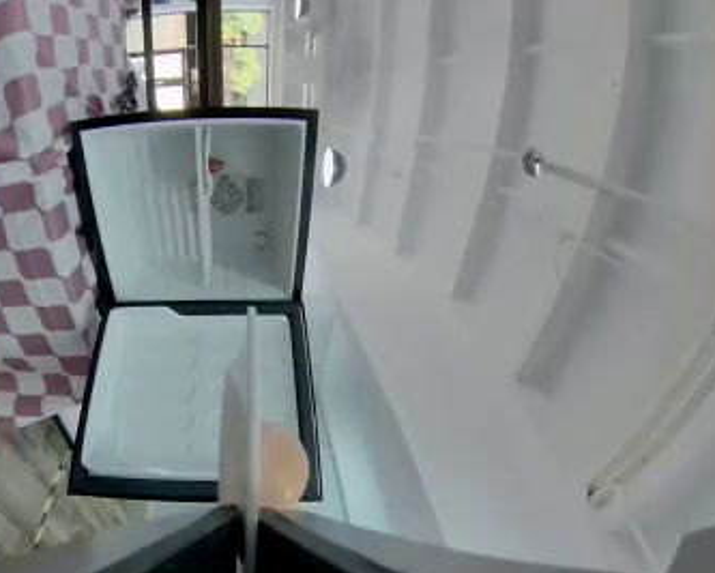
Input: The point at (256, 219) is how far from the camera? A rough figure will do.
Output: approx. 84 cm
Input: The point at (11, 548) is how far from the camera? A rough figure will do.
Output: approx. 57 cm
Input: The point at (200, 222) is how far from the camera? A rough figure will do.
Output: approx. 65 cm
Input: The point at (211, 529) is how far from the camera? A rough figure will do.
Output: approx. 7 cm
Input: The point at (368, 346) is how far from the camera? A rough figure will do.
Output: approx. 306 cm
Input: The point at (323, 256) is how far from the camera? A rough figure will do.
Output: approx. 441 cm
